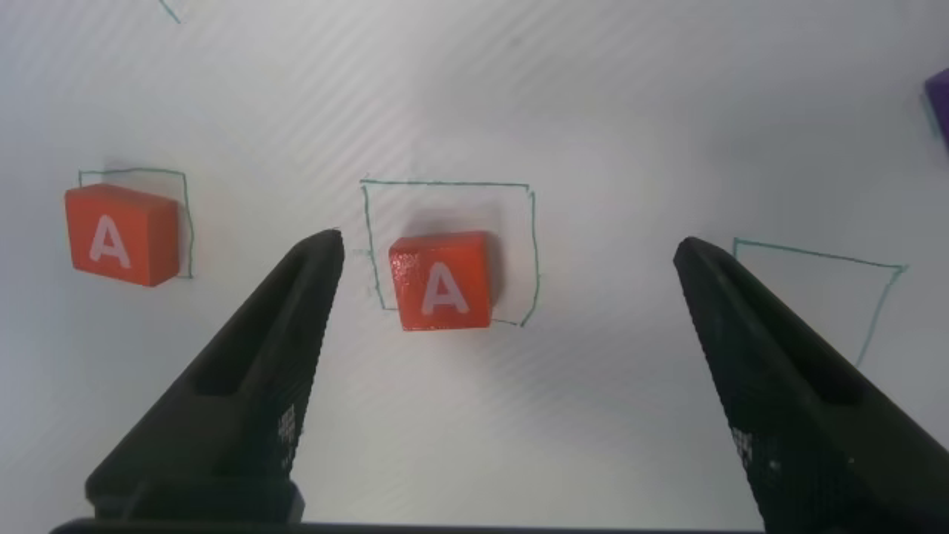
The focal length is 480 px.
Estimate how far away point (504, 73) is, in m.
0.145
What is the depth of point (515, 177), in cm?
15.5
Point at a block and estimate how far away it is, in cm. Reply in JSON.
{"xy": [120, 220], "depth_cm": 16.1}
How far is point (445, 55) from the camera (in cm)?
14.5
